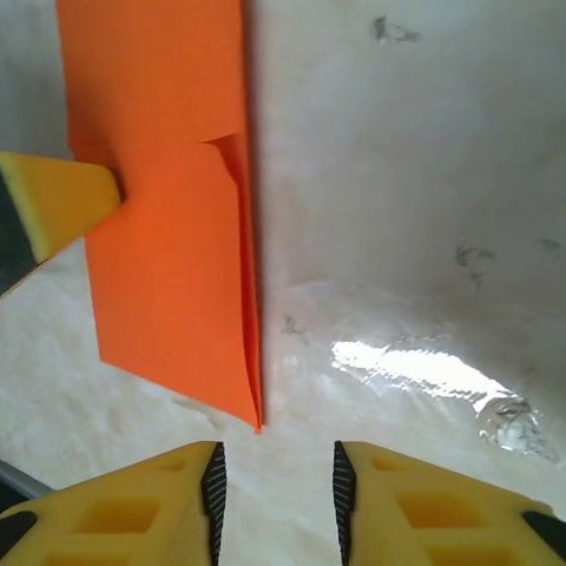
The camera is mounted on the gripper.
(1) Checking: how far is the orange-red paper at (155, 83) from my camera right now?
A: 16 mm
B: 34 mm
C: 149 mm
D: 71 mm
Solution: C
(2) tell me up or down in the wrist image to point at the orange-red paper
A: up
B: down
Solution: A
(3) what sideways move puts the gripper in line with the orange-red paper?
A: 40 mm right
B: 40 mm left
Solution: B
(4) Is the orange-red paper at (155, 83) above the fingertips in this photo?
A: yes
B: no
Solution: A
